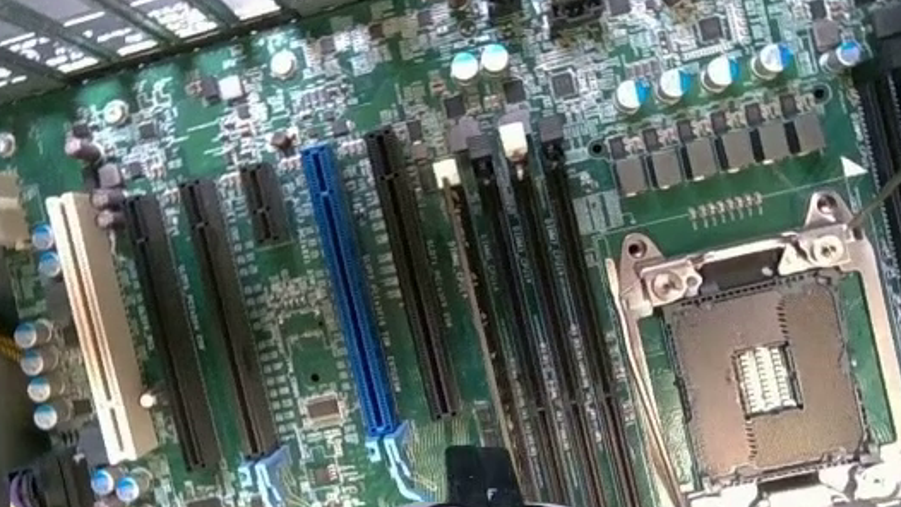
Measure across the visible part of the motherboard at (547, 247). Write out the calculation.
Real size ≈ 28.0 cm
Edge pixels: (10, 252), (892, 244)
Apparent size = √((892 − 10)² + (252 − 244)²) = 882 px
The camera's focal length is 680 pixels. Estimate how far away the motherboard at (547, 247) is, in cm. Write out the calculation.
Distance = focal length × real size ÷ apparent size = 680 × 28.0 ÷ 882 = 21.6 cm
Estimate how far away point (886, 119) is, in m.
0.192
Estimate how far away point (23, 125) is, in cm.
22.4
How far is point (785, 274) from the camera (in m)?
0.197
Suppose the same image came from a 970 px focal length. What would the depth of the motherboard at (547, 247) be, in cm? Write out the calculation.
Distance = focal length × real size ÷ apparent size = 970 × 28.0 ÷ 882 = 30.8 cm
